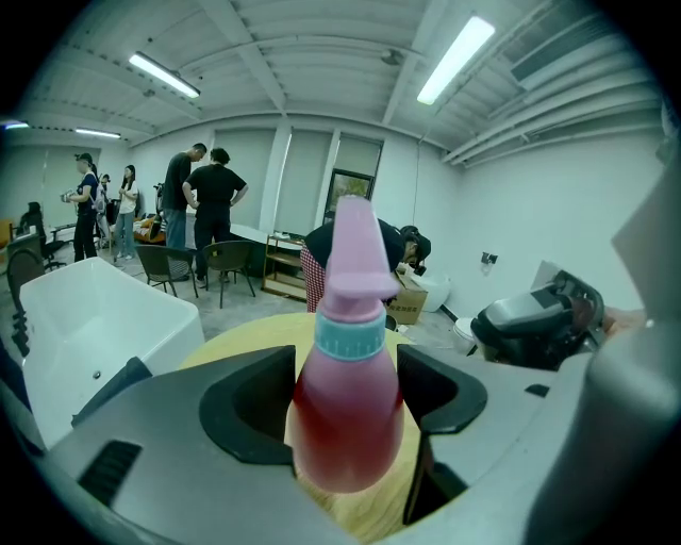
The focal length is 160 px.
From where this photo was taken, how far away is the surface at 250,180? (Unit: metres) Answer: 2.36
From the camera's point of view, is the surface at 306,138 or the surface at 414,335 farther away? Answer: surface at 306,138
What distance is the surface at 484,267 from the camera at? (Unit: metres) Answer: 1.59
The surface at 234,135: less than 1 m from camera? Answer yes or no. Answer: No
